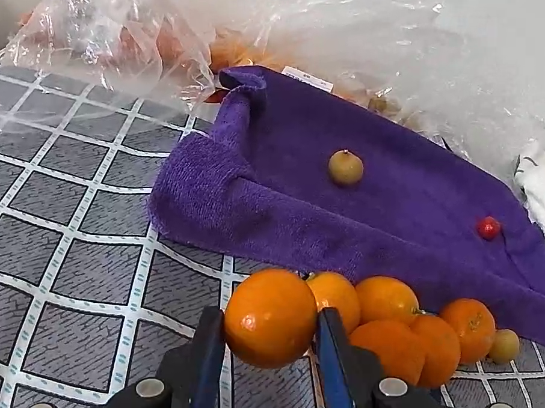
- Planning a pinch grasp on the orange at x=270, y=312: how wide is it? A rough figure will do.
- about 28 mm
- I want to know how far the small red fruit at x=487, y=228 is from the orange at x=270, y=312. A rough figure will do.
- about 303 mm
